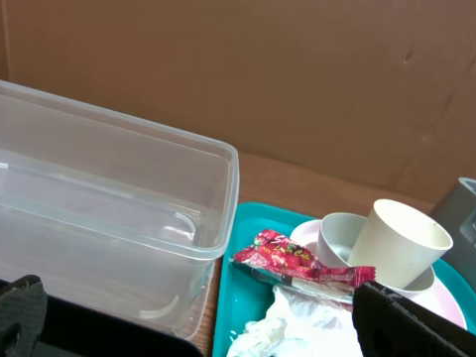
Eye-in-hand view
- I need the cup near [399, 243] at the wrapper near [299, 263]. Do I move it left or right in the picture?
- Left.
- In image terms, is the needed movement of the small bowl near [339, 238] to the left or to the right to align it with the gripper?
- Left.
